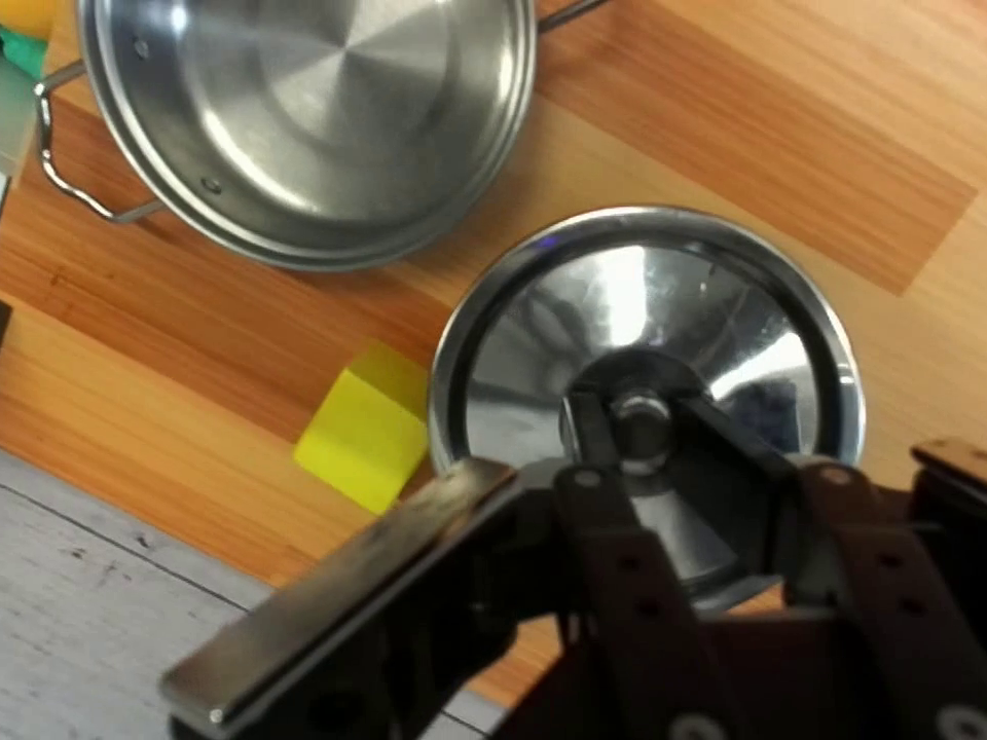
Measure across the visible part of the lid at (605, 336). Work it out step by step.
Physical size: about 9.0 cm
Edge pixels: (442, 339), (843, 333)
Size in pixels = sqrt((843 - 442)^2 + (339 - 333)^2) = 401 px
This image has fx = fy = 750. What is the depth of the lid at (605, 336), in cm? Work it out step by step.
Distance = focal length * physical size / size in pixels = 750 * 9.0 / 401 = 16.8 cm
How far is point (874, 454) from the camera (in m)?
0.21
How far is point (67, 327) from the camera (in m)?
0.23
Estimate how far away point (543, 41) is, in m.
0.19
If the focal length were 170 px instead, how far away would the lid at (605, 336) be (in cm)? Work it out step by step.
Distance = focal length * physical size / size in pixels = 170 * 9.0 / 401 = 3.8 cm
